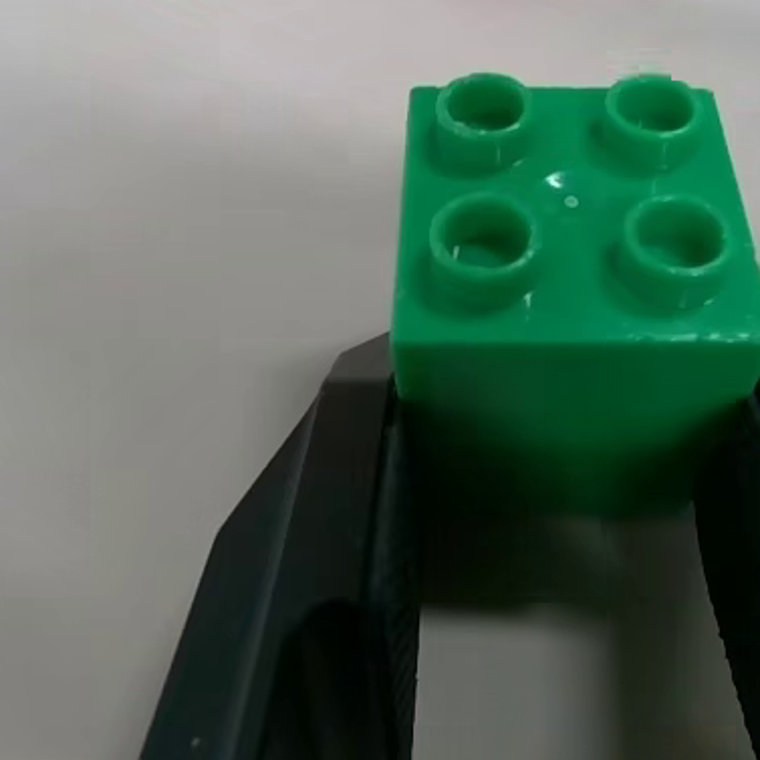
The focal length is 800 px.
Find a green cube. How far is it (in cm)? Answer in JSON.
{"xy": [583, 325], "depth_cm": 6.8}
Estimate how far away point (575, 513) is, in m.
0.089
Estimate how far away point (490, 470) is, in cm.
8.6
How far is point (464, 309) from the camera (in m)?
0.070
